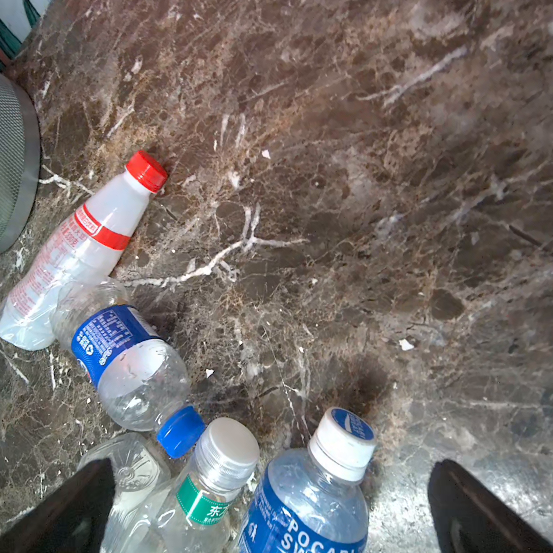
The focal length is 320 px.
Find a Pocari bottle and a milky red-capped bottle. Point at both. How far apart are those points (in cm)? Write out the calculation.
Pocari bottle: at (306, 520), depth ≈ 15.6 cm
Milky red-capped bottle: at (81, 252), depth ≈ 26.7 cm
Difference across the image ≈ 22.3 cm
Depth difference = 26.7 - 15.6 = 11.1 cm
Total distance = sqrt(difference across the image^2 + depth difference^2) = sqrt(22.3^2 + 11.1^2) = 24.9 cm
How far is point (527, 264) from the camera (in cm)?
16.3
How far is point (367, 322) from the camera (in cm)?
20.0
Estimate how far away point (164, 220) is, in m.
0.284
